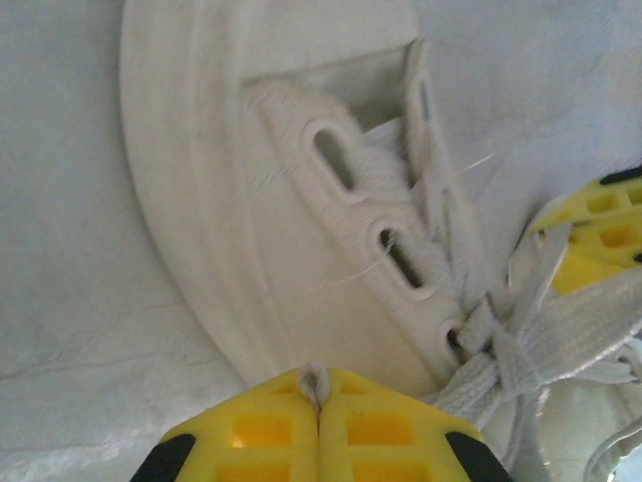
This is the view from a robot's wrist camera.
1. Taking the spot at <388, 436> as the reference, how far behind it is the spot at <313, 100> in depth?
0.9 inches more distance.
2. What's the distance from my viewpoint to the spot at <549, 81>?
It's about 12.3 inches away.
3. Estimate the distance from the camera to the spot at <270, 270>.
Its depth is about 4.1 inches.
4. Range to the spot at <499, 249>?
Roughly 11.1 inches from the viewpoint.
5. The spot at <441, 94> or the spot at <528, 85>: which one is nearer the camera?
The spot at <441, 94>, it seems.
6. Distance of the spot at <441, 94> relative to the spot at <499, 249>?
4.9 inches
